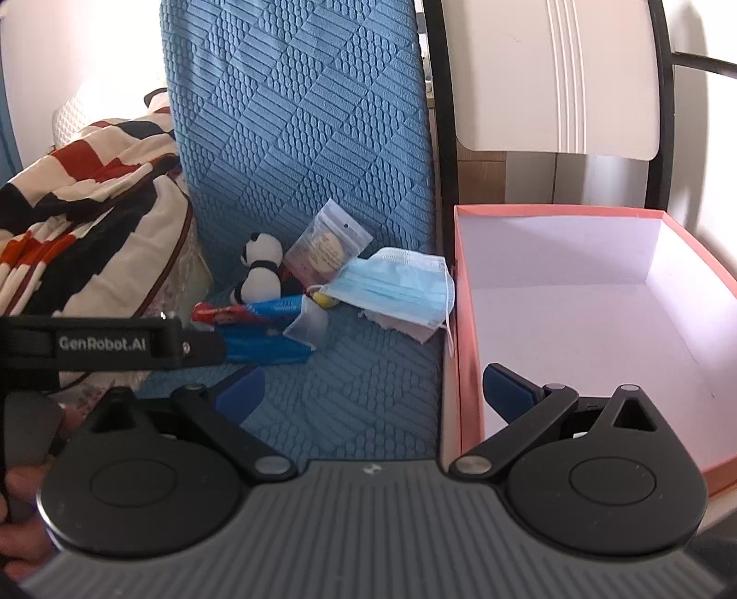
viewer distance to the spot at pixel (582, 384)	288 mm
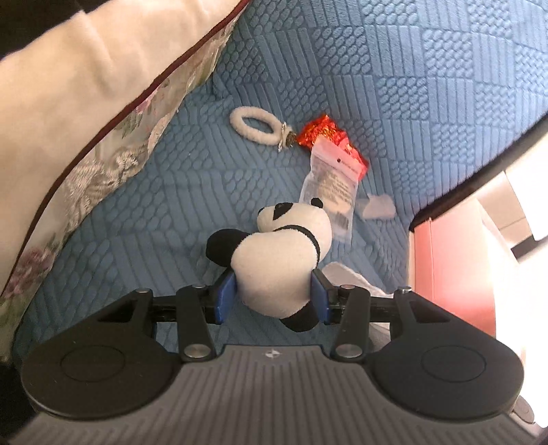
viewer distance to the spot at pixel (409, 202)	350 mm
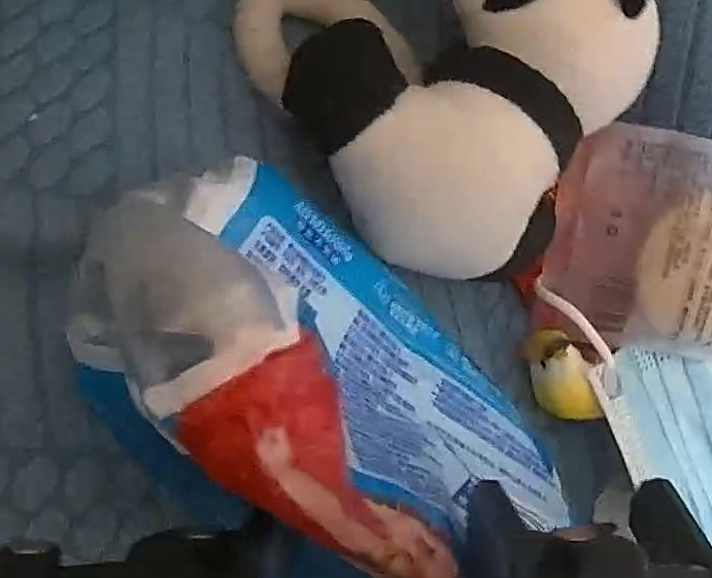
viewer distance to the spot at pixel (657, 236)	236 mm
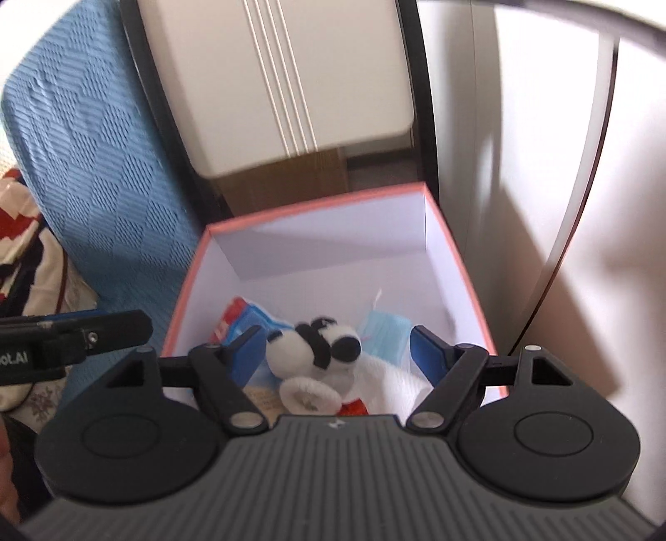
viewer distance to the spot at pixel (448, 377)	74 mm
